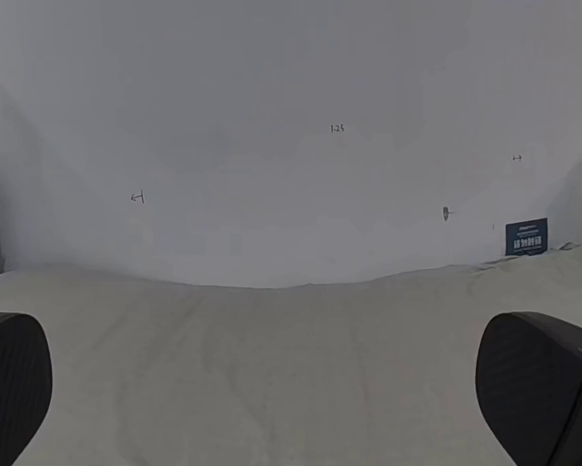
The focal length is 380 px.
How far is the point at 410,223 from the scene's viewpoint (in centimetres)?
118.5

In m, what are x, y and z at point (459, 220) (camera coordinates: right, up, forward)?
(0.544, 0.018, 1.182)

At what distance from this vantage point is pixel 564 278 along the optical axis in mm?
887

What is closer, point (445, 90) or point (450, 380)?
point (450, 380)

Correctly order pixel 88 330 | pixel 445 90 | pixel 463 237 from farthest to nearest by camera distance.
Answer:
pixel 463 237 → pixel 445 90 → pixel 88 330

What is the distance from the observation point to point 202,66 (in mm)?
1097

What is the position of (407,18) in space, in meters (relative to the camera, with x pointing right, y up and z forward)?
(0.387, 0.659, 1.052)

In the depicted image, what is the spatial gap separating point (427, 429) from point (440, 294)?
20.62 inches

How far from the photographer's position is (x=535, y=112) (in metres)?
1.11

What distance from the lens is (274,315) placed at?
36.48 inches

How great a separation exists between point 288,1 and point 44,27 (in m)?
0.92

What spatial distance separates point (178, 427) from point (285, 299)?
0.56 meters

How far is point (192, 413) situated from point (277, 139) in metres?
0.83

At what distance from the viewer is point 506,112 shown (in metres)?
1.11

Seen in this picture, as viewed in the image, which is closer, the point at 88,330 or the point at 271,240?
the point at 88,330

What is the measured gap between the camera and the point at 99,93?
1122mm

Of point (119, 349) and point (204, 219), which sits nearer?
point (119, 349)

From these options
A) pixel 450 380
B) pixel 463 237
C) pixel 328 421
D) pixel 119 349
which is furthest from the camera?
pixel 463 237

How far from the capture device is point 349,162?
1150mm

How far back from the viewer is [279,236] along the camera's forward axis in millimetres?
1197

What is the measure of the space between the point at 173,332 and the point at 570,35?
5.189 ft

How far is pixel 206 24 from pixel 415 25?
684mm

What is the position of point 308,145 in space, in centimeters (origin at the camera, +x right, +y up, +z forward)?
(5.4, 26.2, 114.2)
